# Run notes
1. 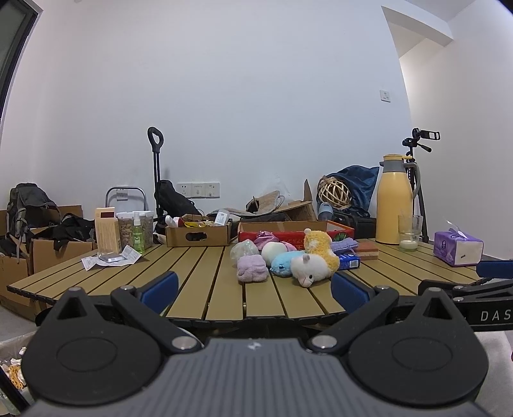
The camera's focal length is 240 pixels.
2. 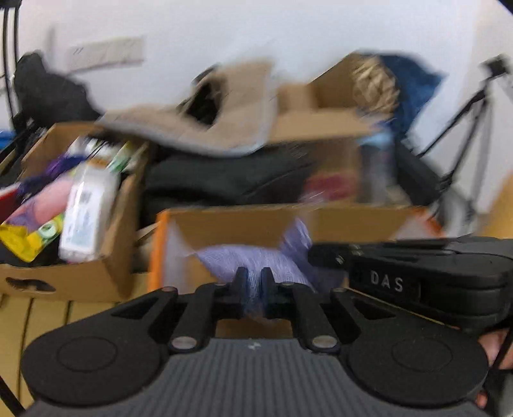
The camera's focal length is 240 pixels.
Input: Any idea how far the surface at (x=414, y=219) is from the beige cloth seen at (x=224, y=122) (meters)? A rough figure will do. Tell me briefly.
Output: About 0.3 m apart.
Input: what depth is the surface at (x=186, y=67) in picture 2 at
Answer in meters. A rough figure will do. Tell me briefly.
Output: Maybe 0.6 m.
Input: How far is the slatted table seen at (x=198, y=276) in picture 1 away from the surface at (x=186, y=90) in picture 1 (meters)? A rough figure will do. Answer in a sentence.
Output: They're about 1.3 m apart.
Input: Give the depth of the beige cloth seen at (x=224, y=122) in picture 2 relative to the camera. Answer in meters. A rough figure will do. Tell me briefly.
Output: Close to 0.3 m.
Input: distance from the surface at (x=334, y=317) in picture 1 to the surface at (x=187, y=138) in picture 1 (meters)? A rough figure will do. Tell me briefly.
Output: Best guess: 1.3 m.
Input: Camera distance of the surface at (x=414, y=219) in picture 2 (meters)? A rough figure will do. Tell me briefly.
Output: About 0.3 m.
